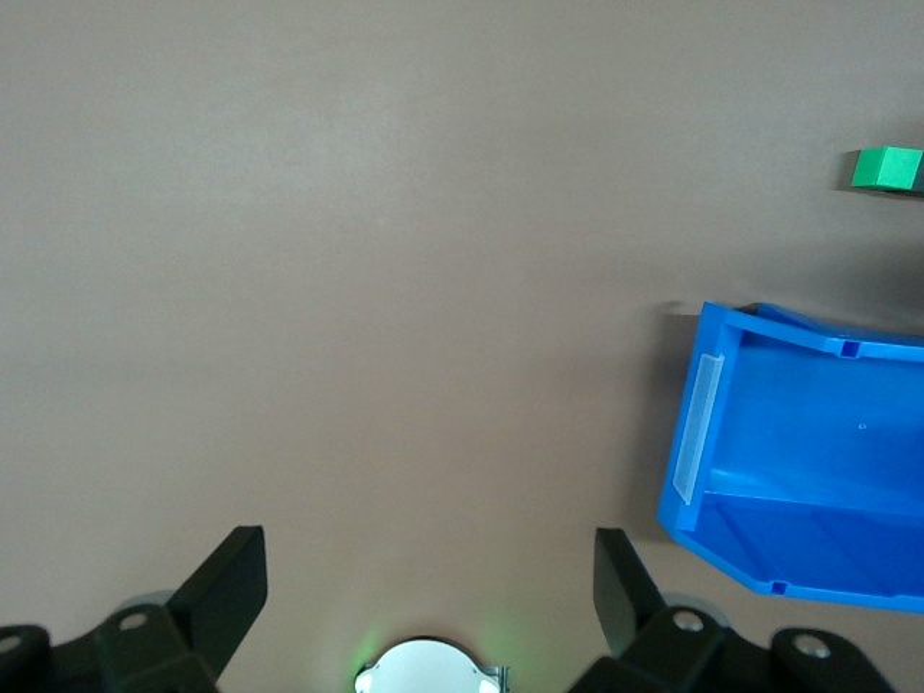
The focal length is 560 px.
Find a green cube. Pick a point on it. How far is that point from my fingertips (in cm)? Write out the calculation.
Where the fingertips would meet: pixel (431, 564), depth ≈ 16.4 cm
Green cube: pixel (884, 169), depth ≈ 50.0 cm
Forward = object depth − fingertip depth = 50.0 − 16.4 = 33.6 cm
Right of the fingertips ≈ 38.7 cm
Down from the fingertips ≈ -22.7 cm
Distance = √(forward² + right² + down²) = √(33.6² + 38.7² + (-22.7)²) = 56.1 cm
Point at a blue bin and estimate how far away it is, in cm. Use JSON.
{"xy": [693, 435], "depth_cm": 55.8}
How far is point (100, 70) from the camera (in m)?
0.558
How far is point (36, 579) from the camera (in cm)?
73.3
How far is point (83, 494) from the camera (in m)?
0.693
